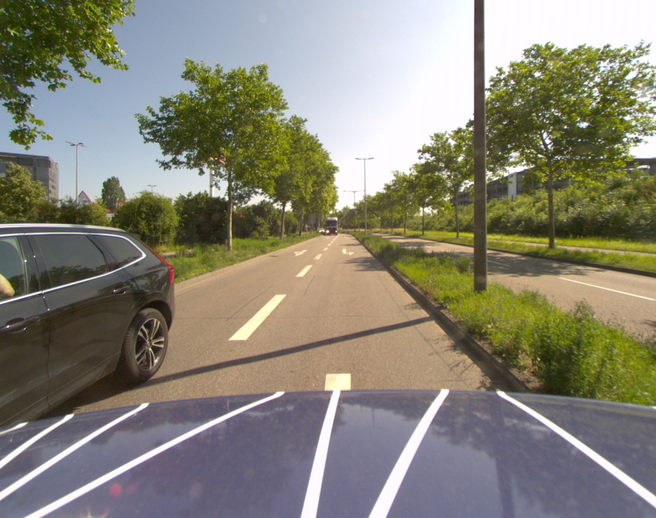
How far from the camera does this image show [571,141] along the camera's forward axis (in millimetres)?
14824

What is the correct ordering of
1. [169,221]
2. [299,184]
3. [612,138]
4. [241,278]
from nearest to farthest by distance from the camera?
[241,278] → [612,138] → [169,221] → [299,184]

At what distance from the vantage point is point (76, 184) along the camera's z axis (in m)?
39.6

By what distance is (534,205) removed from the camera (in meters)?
44.2

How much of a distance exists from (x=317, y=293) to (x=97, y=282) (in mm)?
5639

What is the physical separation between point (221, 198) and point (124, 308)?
31.0 m

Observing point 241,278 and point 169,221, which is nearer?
point 241,278

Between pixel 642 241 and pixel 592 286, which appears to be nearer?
pixel 592 286

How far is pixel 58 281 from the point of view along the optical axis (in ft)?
9.82

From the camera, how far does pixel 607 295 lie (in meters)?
7.80

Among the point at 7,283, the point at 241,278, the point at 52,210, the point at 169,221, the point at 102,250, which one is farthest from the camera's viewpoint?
the point at 169,221

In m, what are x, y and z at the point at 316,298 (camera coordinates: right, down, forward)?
(-0.27, 0.92, 7.84)

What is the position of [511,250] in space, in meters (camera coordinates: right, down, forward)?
(10.88, -0.52, 18.60)

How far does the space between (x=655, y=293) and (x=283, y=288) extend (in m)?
9.58

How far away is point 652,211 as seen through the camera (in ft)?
76.7

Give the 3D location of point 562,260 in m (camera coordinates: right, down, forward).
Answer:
(10.48, 0.04, 14.00)

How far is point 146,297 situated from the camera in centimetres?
364

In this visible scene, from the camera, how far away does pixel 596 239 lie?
80.0ft

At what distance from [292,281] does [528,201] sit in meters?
49.1

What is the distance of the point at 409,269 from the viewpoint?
33.0 ft

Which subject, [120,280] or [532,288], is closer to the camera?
[120,280]

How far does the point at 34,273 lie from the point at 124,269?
1245 mm

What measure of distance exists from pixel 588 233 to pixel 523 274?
23.6 m
